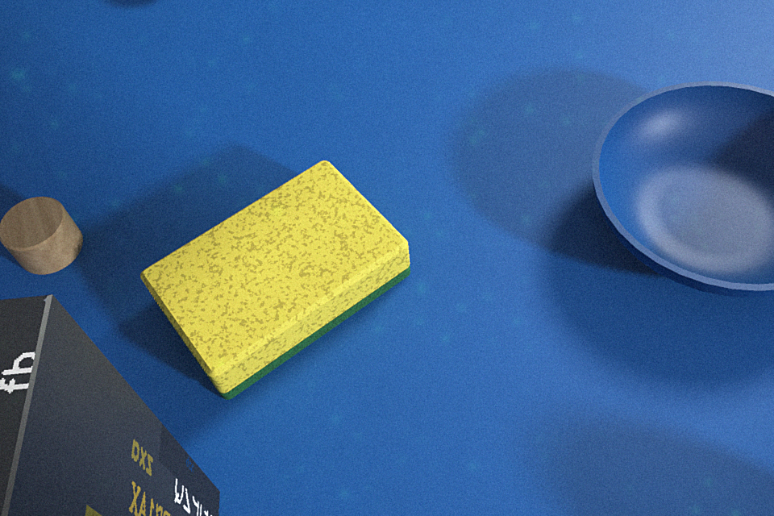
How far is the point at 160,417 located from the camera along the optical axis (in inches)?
12.90

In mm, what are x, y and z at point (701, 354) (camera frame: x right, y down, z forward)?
(133, 41, 325)

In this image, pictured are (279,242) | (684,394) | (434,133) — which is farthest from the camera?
(434,133)

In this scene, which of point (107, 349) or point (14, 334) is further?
point (107, 349)

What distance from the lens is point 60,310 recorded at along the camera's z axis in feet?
0.601

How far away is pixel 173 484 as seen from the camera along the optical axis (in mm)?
252

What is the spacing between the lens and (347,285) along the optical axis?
32.9 cm

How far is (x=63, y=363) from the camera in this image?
18.2 cm

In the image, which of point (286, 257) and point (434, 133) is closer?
point (286, 257)

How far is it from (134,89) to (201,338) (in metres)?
0.193

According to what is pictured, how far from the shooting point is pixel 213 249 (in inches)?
13.50

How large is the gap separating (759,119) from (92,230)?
33.3 cm

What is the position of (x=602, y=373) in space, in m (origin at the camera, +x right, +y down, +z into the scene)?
(0.091, 0.049, 0.323)

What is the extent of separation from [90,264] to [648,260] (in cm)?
26.0

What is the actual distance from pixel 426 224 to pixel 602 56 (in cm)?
15.0

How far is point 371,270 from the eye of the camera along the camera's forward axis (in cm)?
33.2

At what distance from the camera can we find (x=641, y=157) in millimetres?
374
